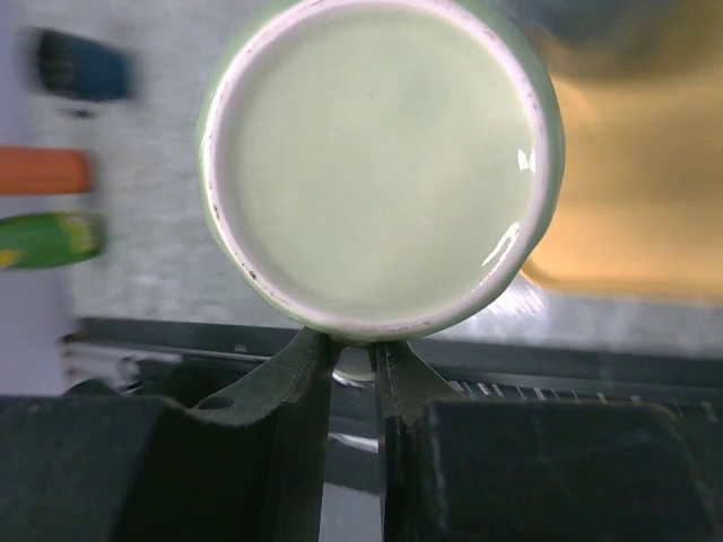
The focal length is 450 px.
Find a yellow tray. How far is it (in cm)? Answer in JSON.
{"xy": [636, 228], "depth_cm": 27.4}
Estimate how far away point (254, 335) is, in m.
0.47
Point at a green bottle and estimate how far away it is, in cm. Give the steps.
Pixel: (43, 239)
Edge pixels: (50, 212), (52, 266)
Apparent size = √((52 − 50)² + (266 − 212)²) = 54 px
Real size ≈ 6.5 cm
Distance = focal length × real size ÷ apparent size = 450 × 6.5 ÷ 54 = 54.2 cm
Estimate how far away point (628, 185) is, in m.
0.27
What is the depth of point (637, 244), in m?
0.28
